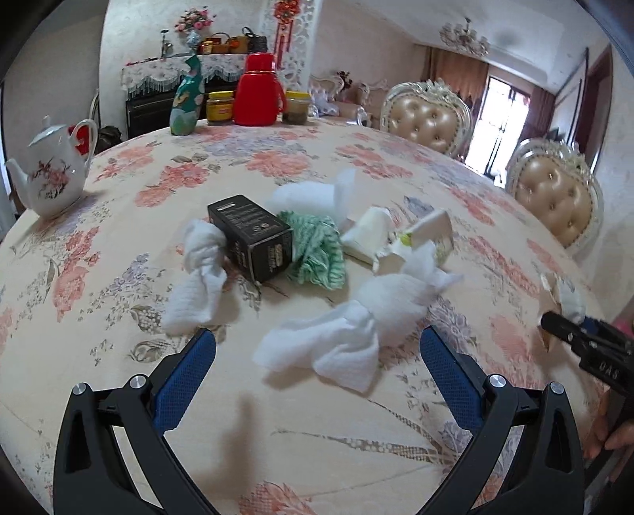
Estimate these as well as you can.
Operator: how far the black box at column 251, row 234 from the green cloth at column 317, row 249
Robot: Just about 2.1 inches.
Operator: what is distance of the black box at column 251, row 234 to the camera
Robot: Depth: 6.8 inches.
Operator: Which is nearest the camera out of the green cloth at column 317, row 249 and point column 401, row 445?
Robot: Point column 401, row 445 is in front.
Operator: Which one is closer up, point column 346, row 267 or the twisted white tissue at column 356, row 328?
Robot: The twisted white tissue at column 356, row 328 is in front.
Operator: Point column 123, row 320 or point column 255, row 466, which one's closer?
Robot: Point column 255, row 466, I think.
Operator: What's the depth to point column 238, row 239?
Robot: It's 6.8 inches away.
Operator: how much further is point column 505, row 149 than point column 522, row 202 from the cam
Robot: That's about 104.8 inches.
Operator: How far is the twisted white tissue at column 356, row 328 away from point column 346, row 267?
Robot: About 3.6 inches apart.
